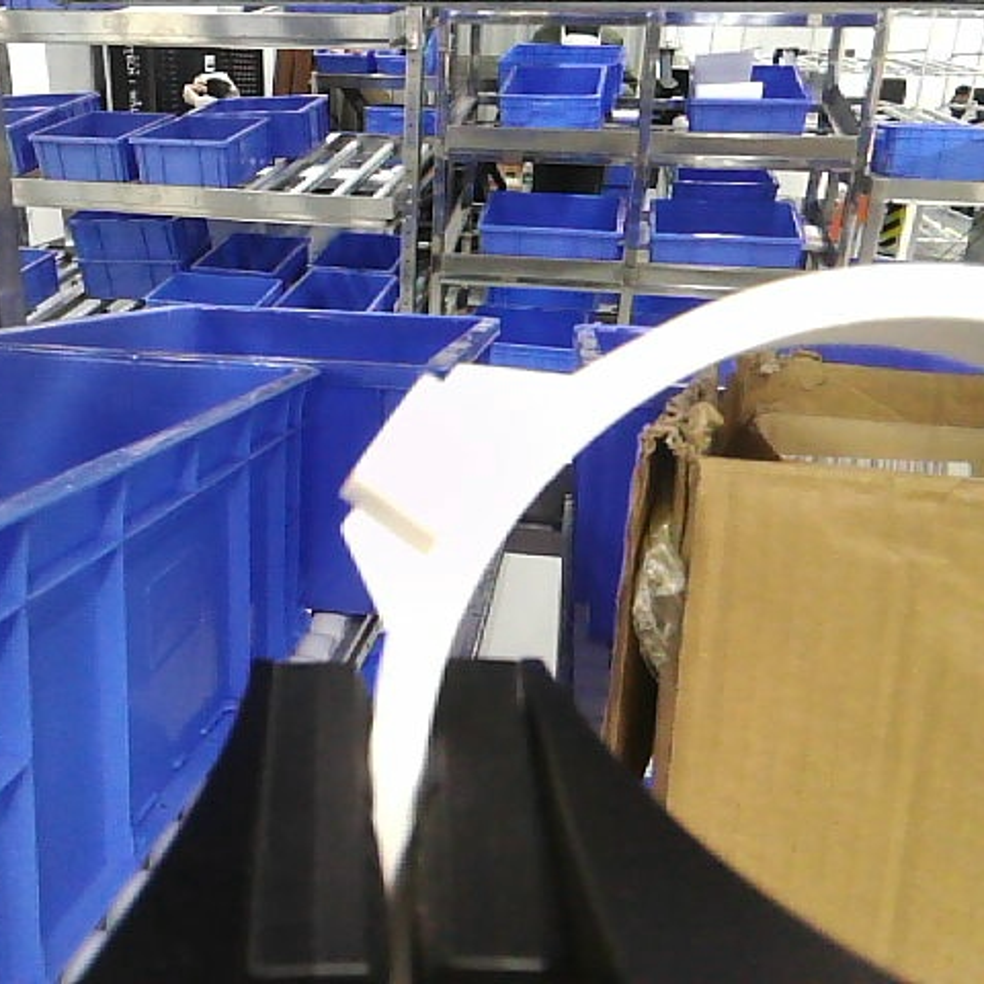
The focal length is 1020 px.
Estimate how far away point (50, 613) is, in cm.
32.6
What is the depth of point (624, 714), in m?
0.342
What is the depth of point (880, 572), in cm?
29.3
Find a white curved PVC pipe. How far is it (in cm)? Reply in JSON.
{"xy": [474, 441], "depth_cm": 11.1}
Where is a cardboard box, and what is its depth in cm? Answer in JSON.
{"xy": [843, 718], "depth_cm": 30.1}
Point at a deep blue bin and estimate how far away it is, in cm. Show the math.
Pixel: (216, 152)
Edges: (136, 149), (267, 149)
Size in pixels = 267 − 136 = 131 px
Physical size ≈ 36.3 cm
Depth = focal length × physical size / size in pixels = 1020 × 36.3 / 131 = 282.6 cm
